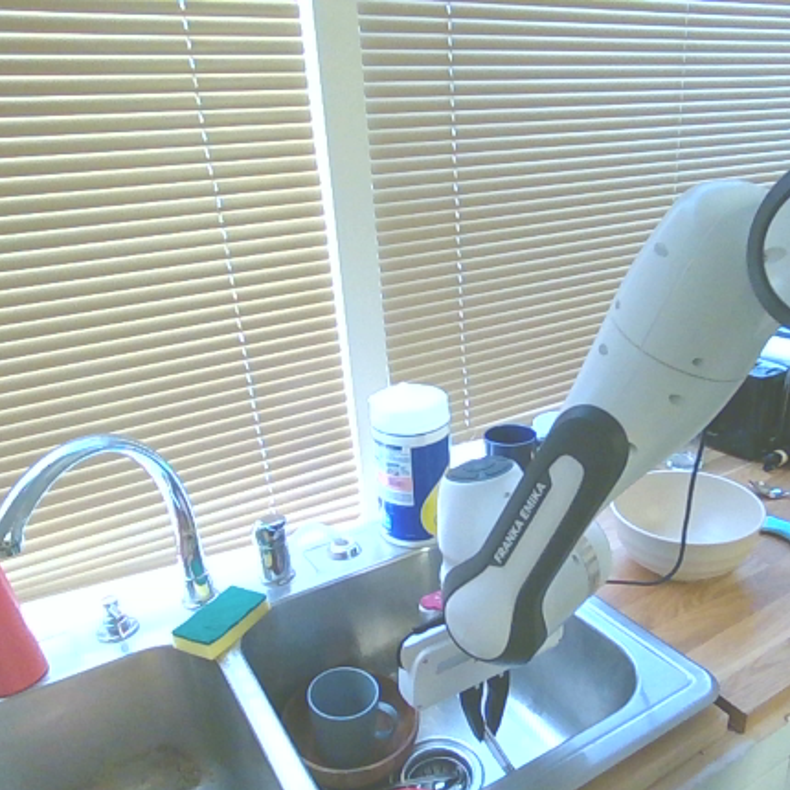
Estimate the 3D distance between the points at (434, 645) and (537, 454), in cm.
29.1
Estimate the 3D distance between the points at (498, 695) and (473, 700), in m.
0.036
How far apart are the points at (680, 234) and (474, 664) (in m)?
0.498
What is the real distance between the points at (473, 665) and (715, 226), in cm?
51.3
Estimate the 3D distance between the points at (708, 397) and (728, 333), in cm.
5.3
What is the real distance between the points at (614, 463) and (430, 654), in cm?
33.0
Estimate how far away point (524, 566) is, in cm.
56.1
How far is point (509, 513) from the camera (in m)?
0.560
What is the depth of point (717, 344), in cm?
47.1
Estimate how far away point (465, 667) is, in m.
0.769
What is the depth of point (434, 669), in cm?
74.9
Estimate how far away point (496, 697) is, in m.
0.821
